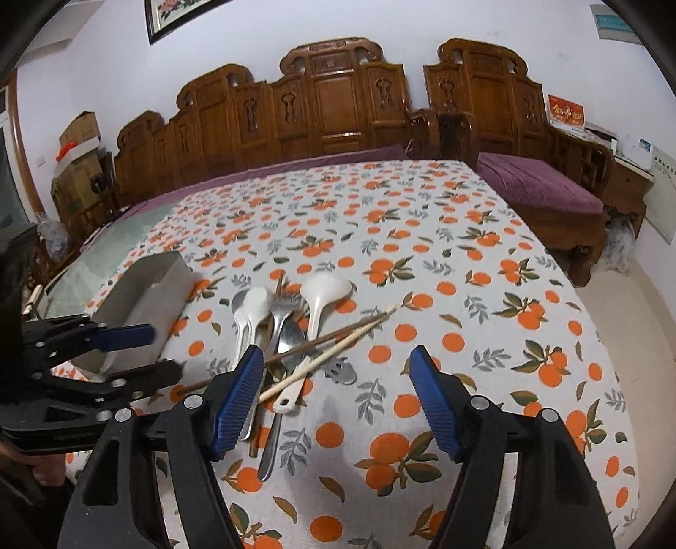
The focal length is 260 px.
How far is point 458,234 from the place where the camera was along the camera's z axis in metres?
0.34

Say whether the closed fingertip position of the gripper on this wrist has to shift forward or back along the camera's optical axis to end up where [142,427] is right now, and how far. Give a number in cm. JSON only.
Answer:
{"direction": "back", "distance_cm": 7.3}

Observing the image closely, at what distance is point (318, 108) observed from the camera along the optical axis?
1085 millimetres

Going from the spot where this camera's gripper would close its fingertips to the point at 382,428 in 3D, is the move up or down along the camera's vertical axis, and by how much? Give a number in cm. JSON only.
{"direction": "down", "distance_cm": 6.9}

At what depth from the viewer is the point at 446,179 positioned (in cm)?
49.7

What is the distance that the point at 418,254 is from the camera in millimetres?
314

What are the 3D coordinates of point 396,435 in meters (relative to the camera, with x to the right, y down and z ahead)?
(0.043, 0.109, 0.163)

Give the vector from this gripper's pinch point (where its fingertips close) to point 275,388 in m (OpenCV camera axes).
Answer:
(-0.051, 0.048, 0.068)

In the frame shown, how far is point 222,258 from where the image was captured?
1.251ft

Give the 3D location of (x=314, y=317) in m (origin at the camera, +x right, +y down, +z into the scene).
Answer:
(-0.020, 0.031, 0.248)

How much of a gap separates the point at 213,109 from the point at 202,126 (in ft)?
0.43

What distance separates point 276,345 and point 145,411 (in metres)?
0.17

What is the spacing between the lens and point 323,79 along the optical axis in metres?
1.00

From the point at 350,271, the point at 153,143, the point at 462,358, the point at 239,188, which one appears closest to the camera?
the point at 462,358

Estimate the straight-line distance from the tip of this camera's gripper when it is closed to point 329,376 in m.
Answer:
0.09

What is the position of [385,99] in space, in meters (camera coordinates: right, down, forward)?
(0.237, -0.901, 1.017)

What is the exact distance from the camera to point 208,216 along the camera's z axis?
0.53 m

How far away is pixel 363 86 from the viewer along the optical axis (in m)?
1.00

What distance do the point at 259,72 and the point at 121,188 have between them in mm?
1382

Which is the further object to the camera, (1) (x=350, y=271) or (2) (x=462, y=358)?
(1) (x=350, y=271)

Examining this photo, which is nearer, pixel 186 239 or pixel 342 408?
pixel 342 408

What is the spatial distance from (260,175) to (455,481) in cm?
123.5

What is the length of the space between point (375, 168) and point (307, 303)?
0.46 metres

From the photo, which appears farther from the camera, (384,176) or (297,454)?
(384,176)

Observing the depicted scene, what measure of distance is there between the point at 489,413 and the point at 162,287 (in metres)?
0.33

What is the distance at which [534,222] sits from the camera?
0.67 metres

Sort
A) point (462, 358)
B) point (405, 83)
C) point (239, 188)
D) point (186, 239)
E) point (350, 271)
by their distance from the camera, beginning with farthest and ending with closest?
point (405, 83) > point (239, 188) > point (186, 239) > point (350, 271) > point (462, 358)
